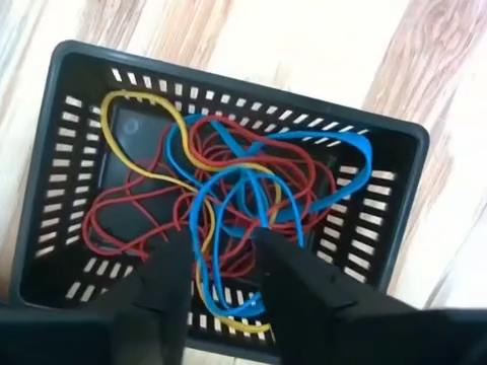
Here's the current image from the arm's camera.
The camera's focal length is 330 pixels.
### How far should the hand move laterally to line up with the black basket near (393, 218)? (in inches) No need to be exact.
right 3 in

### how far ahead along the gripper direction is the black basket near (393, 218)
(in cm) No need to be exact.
3 cm

